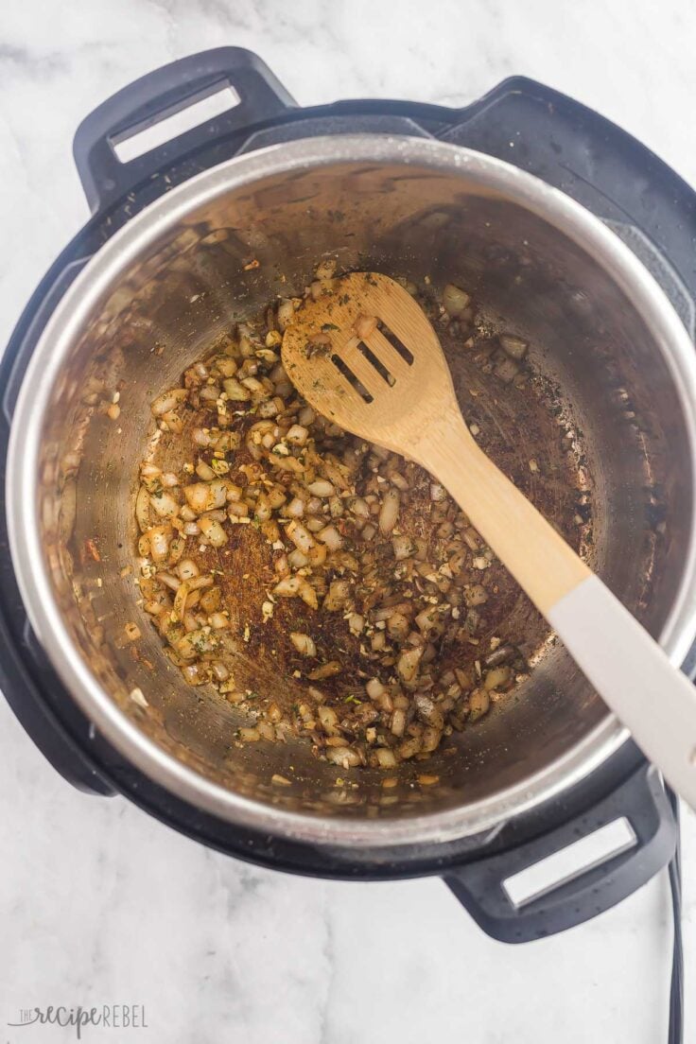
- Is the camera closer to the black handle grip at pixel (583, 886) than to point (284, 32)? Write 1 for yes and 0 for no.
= 1
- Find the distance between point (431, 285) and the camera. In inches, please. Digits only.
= 20.2
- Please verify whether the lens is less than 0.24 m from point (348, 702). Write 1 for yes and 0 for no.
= 0
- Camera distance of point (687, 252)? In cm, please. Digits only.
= 43.0
